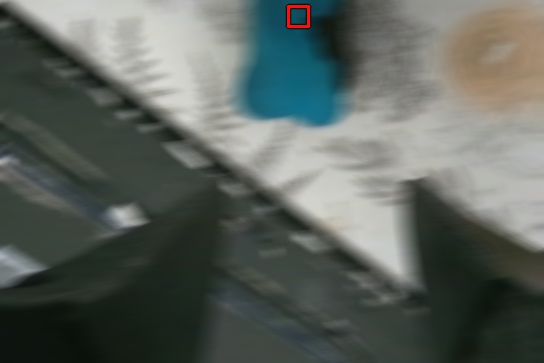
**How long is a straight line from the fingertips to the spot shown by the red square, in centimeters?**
5.4cm, roughly.

